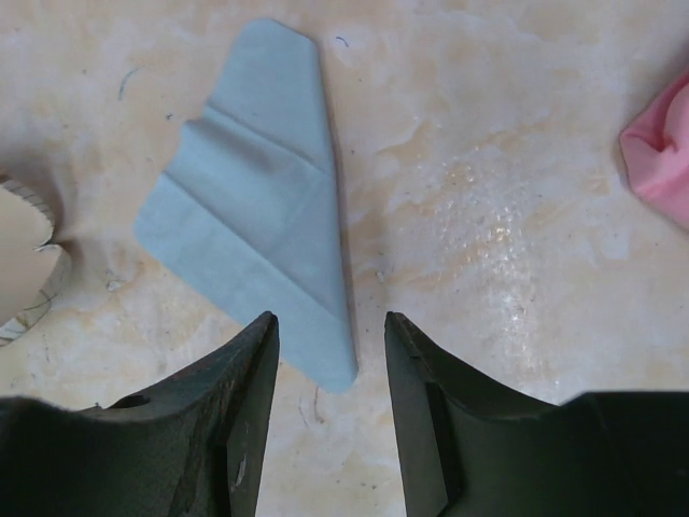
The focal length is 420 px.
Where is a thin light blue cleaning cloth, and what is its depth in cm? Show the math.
Pixel: (238, 215)
Opposite edges: (136, 223), (337, 201)
Size in pixels = √((337 − 136)² + (223 − 201)²) = 202 px
True size ≈ 10.3 cm
Distance from the camera = focal length × true size ÷ size in pixels = 420 × 10.3 ÷ 202 = 21.4 cm
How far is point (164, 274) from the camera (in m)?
0.214
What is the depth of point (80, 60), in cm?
20.7
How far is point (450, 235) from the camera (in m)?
0.194
